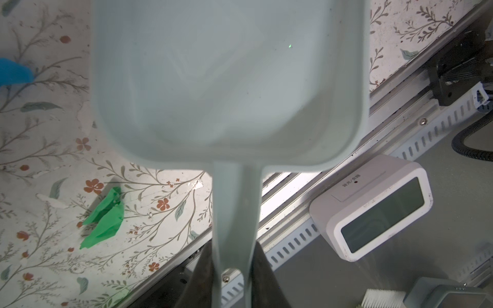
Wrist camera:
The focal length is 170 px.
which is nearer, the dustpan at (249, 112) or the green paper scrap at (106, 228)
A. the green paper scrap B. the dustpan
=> B. the dustpan
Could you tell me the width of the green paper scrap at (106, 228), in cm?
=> 2.3 centimetres
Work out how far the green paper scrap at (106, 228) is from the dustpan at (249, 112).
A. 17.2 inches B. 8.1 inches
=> B. 8.1 inches
